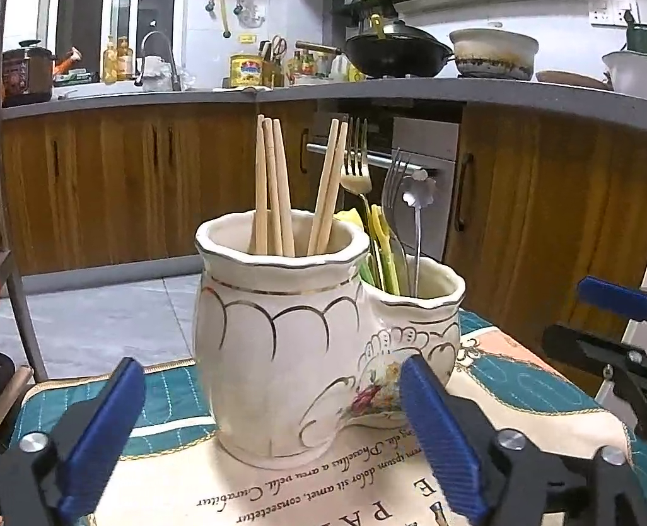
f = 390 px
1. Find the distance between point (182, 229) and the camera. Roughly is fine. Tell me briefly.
Roughly 1.54 m from the viewpoint.
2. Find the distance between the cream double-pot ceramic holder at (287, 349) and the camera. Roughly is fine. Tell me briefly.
Roughly 0.16 m from the viewpoint.
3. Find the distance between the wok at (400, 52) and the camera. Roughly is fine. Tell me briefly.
Roughly 1.06 m from the viewpoint.
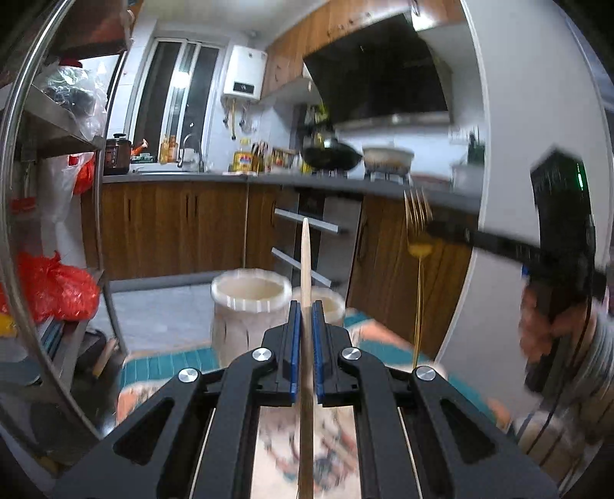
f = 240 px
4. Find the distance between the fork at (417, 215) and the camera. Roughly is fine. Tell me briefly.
Roughly 0.19 m from the viewpoint.
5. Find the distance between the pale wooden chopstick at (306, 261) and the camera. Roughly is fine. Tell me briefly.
Roughly 0.15 m from the viewpoint.
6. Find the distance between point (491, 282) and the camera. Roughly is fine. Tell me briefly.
Roughly 0.35 m from the viewpoint.
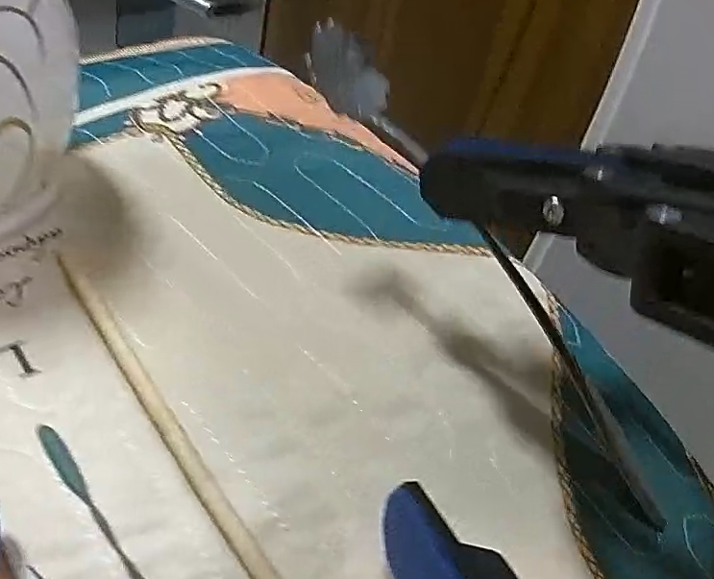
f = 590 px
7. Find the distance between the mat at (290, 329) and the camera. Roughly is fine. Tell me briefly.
Roughly 0.17 m from the viewpoint.
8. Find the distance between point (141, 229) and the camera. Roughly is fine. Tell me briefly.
Roughly 0.18 m from the viewpoint.
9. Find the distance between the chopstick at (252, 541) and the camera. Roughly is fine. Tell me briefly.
Roughly 0.12 m from the viewpoint.
